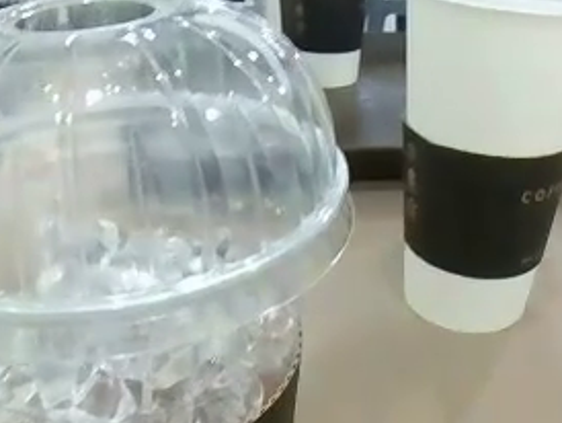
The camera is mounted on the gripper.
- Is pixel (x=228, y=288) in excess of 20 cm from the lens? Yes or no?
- No
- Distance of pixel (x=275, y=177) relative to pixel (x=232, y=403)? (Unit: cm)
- 4.1 cm
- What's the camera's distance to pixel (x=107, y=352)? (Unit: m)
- 0.105 m
